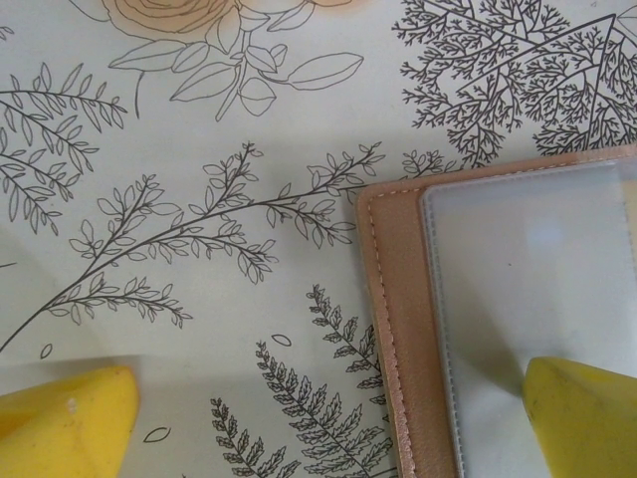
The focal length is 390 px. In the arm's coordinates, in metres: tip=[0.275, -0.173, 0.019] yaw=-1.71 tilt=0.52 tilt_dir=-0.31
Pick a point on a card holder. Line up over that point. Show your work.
Card holder: pixel (394, 229)
Where the gripper would land: (327, 374)
Gap right in the image ≈ 0.018 m
Gap up in the image ≈ 0.037 m
Image right, in the arm's axes = (cos(yaw), sin(yaw)) = (cos(-1.71), sin(-1.71)) = (-0.139, -0.990)
Image up, in the arm's axes = (-sin(yaw), cos(yaw)) = (0.990, -0.139)
Move = gap right × image right + gap up × image up = 0.018 × (-0.139, -0.990) + 0.037 × (0.990, -0.139) = (0.034, -0.023) m
Goal = tip + move = (0.275, -0.173) + (0.034, -0.023) = (0.309, -0.196) m
Distance to move = √(0.034² + (-0.023)²) = 0.041 m
Lined up to begin with (within 0.02 m)? 0.041 ≥ 0.02, so no
